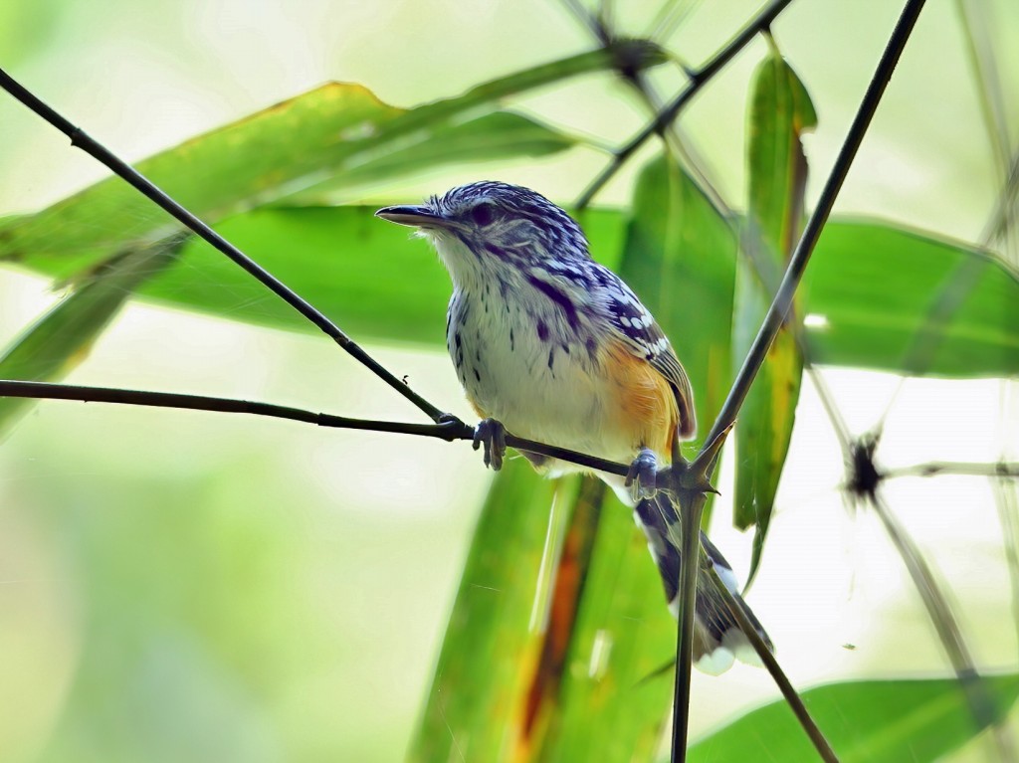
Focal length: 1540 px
Not the pixel distance, the real one: how far is the thin twig seen at (772, 667) from the leaf with brown edge seen at (761, 281)? Roughly is fine. Say it as you would aloud.
Answer:
six centimetres
Which is nearer to us in this shot, the thin twig seen at (772, 667) or the bird seen at (570, 368)?
Answer:
the thin twig
Between the surface at (170, 171) and the bird seen at (570, 368), what's the distance? Roughly is fine. Say it as you would aloud.
Answer:
seven centimetres
